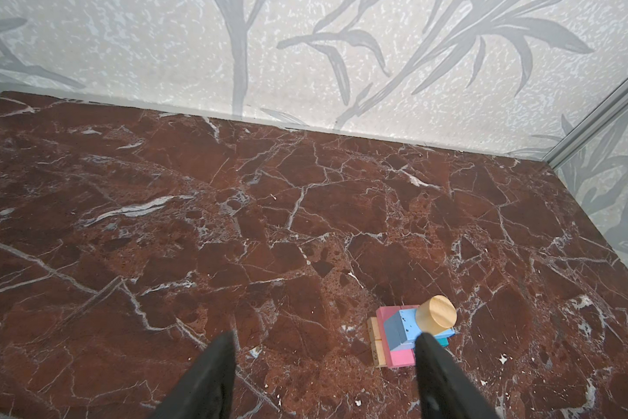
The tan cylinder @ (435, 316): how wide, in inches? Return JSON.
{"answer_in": 1.6}

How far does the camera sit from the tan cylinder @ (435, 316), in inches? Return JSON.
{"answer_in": 11.5}

